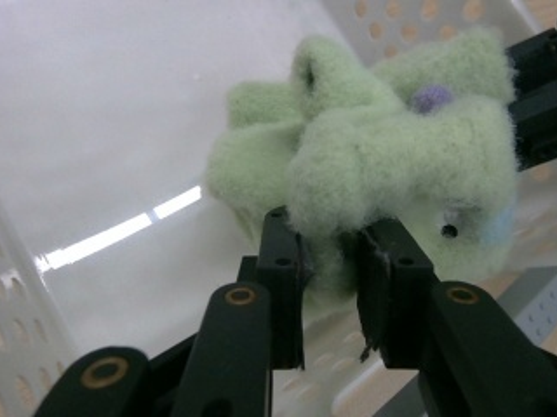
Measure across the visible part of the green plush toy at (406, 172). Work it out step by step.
Actual size: about 7.5 cm
Edges: (207, 183), (515, 167)
Apparent size = sqrt((515 - 207)^2 + (183 - 167)^2) = 308 px
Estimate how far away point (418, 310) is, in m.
0.07
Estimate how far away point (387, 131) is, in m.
0.08
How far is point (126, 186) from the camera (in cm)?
15.9
